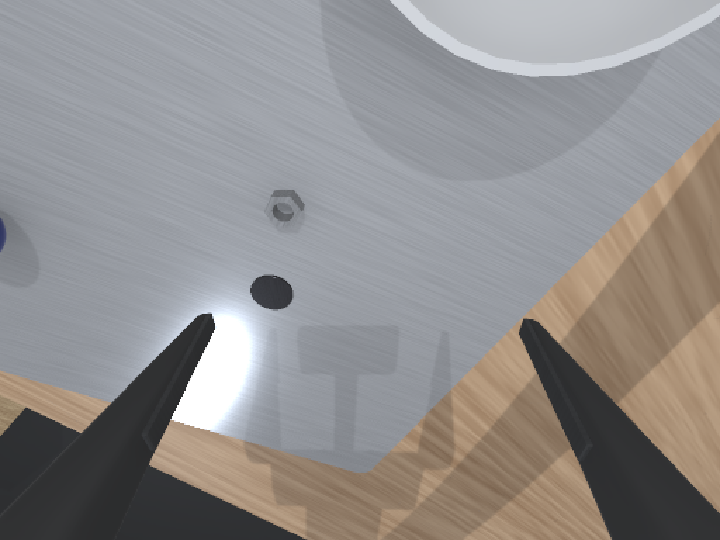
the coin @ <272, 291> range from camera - 21.4 cm
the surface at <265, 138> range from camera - 16.7 cm
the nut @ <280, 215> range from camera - 18.4 cm
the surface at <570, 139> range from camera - 16.2 cm
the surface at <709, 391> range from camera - 25.1 cm
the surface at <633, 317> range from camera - 21.7 cm
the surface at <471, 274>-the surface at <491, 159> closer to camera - the surface at <491, 159>
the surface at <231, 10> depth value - 14.0 cm
